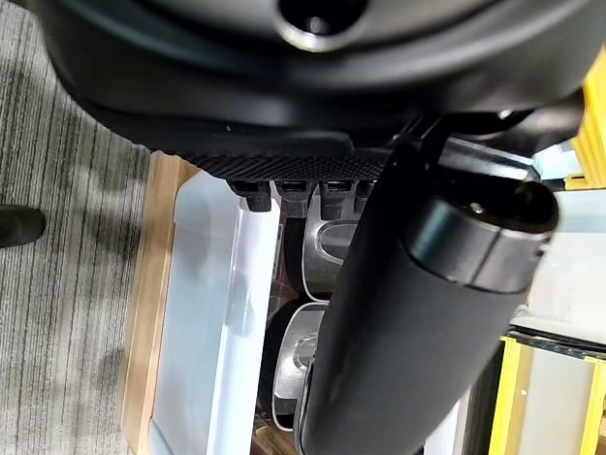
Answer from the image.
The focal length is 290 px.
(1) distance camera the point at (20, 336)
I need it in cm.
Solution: 52.1
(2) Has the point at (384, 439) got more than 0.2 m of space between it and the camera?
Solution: No
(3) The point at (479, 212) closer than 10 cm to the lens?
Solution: Yes
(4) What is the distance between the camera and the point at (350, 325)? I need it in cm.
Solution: 8.1
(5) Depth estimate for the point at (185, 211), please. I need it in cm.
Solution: 45.6
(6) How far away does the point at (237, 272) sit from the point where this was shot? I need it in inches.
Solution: 11.0
